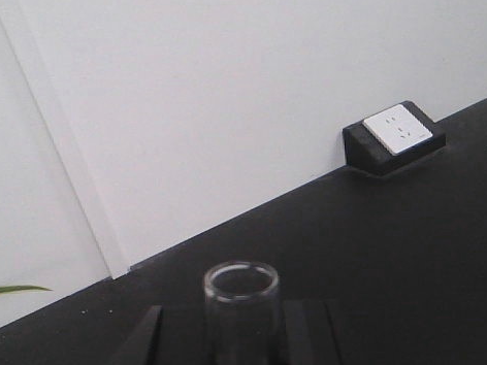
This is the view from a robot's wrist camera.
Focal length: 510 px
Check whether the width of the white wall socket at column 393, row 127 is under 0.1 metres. Yes
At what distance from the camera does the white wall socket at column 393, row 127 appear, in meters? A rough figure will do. Around 0.86 metres
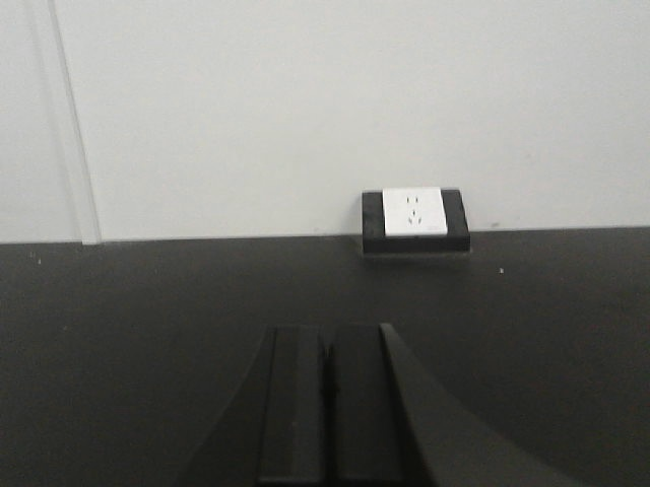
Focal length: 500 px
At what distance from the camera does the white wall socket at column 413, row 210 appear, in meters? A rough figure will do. Around 0.69 metres
